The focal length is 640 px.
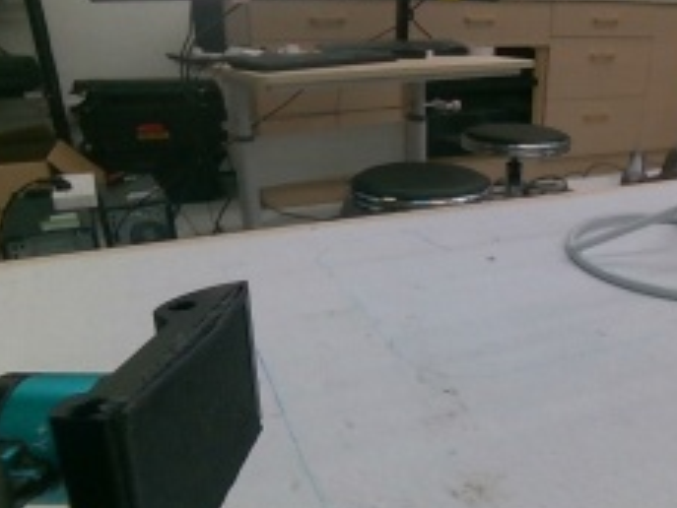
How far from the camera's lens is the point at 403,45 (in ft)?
6.035

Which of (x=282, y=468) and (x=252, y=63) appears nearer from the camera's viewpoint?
(x=282, y=468)

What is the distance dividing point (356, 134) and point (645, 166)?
1.493 metres

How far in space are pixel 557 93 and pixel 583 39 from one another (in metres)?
0.226

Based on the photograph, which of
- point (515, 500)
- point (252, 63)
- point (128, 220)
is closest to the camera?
point (515, 500)

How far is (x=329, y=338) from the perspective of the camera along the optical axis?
0.971ft

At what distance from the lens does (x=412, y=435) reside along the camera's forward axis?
0.732ft

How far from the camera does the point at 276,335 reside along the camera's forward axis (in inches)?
11.88

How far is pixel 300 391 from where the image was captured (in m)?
0.255

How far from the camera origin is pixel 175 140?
2653mm

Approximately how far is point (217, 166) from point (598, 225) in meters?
2.372

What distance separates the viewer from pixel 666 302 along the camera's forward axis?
30.8 cm

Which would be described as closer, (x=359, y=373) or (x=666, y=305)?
(x=359, y=373)

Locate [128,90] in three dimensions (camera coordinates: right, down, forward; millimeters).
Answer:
(-768, -610, 2588)

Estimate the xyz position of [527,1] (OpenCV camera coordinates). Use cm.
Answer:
(70.3, -93.8, 234.6)

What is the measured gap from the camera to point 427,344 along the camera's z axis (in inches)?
11.16

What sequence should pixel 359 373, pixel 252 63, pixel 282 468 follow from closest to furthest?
pixel 282 468 < pixel 359 373 < pixel 252 63

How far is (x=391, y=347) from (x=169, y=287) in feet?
0.454

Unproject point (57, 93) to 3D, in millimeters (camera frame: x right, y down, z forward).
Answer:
(-1091, -632, 2778)

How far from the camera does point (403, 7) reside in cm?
206.2

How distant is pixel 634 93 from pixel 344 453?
2780 millimetres

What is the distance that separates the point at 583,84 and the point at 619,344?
2.508 m

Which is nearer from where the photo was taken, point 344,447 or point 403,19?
point 344,447
